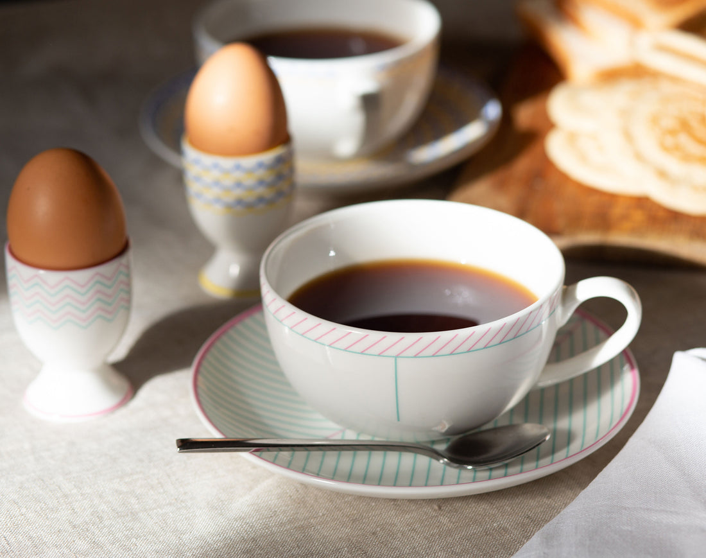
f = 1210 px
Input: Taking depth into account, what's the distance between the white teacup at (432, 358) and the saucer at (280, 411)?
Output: approximately 7.7 centimetres
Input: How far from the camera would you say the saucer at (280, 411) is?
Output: approximately 43.9 centimetres
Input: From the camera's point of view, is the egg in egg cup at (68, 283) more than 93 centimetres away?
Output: no
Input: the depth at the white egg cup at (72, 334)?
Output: approximately 44.0 centimetres
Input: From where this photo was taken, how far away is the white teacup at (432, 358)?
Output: approximately 38.6 centimetres
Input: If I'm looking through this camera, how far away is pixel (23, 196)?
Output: approximately 42.4 centimetres
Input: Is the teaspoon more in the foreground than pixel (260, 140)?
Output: yes
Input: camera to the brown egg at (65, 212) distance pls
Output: approximately 42.1 centimetres
